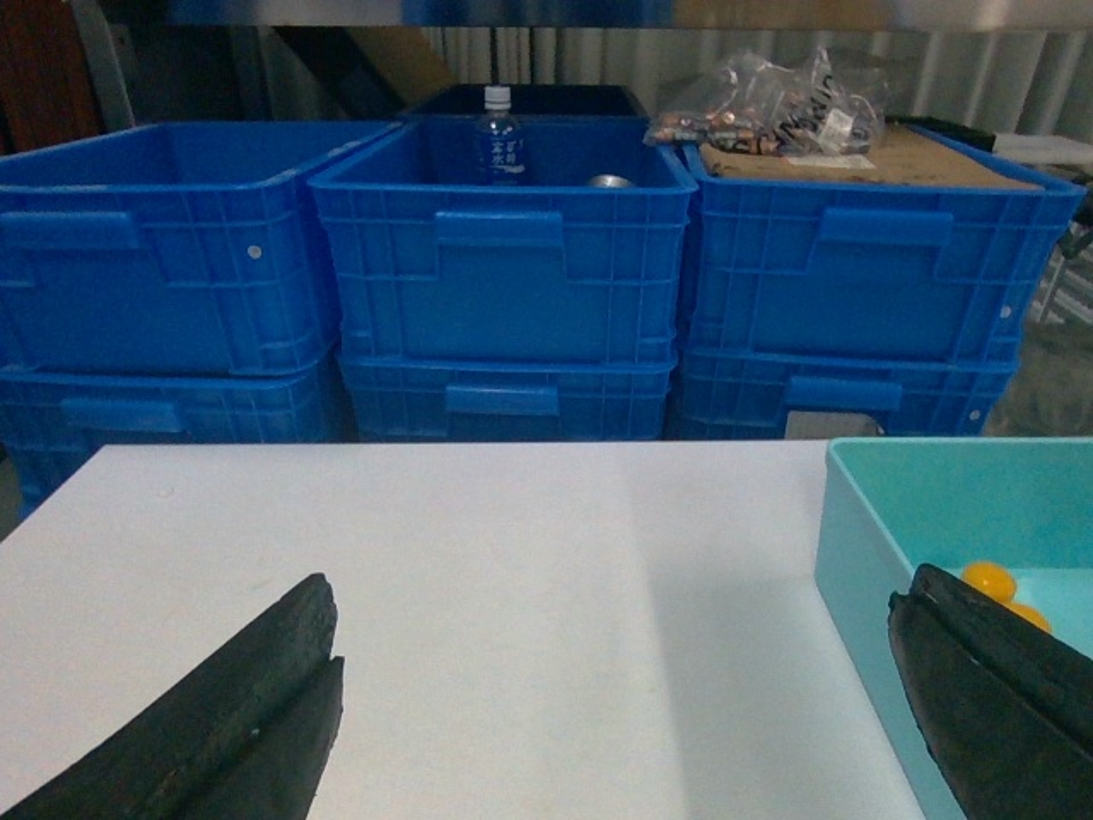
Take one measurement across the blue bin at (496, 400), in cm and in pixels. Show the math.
Actual span ≈ 29.6 cm
Opposite edges: (352, 399), (664, 402)
Span in the image = √((664 − 352)² + (402 − 399)²) = 312 px
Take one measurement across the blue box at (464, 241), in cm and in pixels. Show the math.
Actual span ≈ 29.2 cm
Opposite edges: (330, 241), (680, 241)
Span in the image = 680 − 330 = 350 px
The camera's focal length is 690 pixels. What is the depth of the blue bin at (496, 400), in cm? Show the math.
Depth = focal length × actual span ÷ span in the image = 690 × 29.6 ÷ 312 = 65.5 cm
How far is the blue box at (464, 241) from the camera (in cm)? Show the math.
Depth = focal length × actual span ÷ span in the image = 690 × 29.2 ÷ 350 = 57.6 cm
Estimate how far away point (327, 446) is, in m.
0.600
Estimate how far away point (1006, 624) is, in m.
0.082
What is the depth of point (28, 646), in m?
0.411
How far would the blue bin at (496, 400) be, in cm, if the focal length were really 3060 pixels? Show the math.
Depth = focal length × actual span ÷ span in the image = 3060 × 29.6 ÷ 312 = 290.3 cm
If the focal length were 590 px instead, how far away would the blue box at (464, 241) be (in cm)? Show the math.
Depth = focal length × actual span ÷ span in the image = 590 × 29.2 ÷ 350 = 49.2 cm
